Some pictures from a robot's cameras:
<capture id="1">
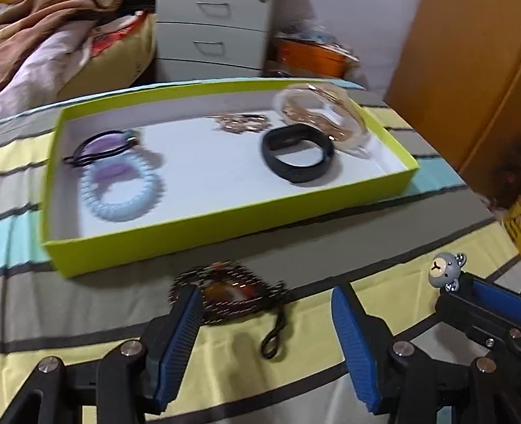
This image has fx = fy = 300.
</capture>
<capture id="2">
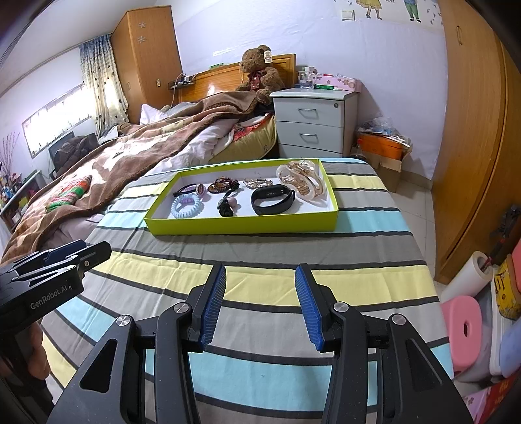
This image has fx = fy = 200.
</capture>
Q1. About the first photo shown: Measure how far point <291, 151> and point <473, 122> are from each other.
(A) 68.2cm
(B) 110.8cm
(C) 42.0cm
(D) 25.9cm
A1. (A)

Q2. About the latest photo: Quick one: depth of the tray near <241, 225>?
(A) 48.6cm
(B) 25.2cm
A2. (B)

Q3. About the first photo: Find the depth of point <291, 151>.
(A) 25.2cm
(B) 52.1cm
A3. (A)

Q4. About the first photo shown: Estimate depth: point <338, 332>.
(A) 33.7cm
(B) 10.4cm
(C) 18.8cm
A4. (B)

